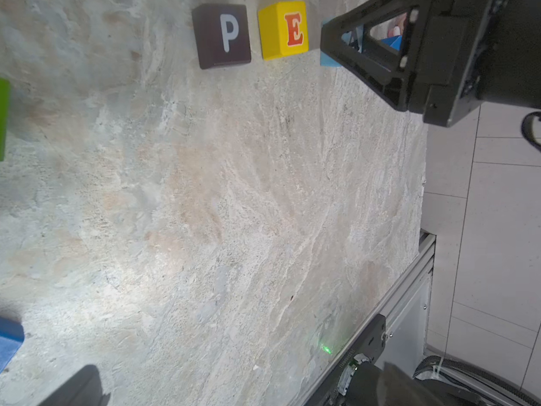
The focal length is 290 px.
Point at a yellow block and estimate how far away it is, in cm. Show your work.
Pixel: (284, 26)
Edge pixels: (259, 32), (307, 27)
Size in the image = √((307 - 259)² + (32 - 27)²) = 48 px
Actual size ≈ 3.2 cm
Depth = focal length · actual size / size in the image = 290 · 3.2 / 48 = 19.3 cm
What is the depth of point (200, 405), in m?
0.234
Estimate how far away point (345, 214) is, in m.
0.320
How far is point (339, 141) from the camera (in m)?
0.285
